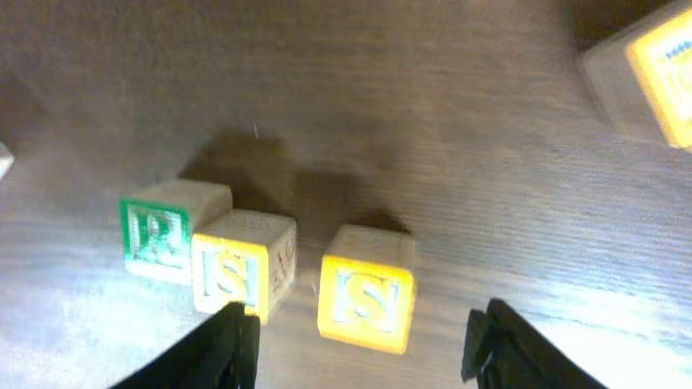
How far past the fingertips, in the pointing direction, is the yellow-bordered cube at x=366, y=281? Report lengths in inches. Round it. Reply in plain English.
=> That'd be 1 inch.
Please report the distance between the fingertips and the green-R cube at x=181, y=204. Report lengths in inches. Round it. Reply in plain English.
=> The gap is 3 inches.
